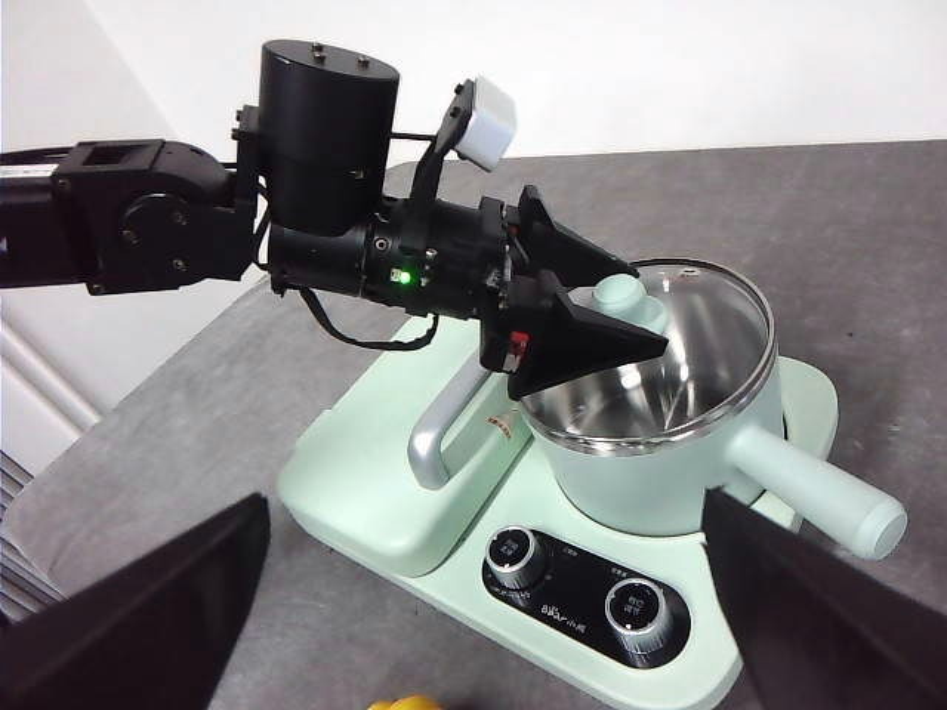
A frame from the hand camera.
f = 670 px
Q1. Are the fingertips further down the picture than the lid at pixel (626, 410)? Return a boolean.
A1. True

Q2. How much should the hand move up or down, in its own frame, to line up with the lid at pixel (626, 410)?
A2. Down: 11.7 cm

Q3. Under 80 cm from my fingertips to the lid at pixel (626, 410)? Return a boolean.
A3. True

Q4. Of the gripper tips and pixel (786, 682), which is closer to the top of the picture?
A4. The gripper tips

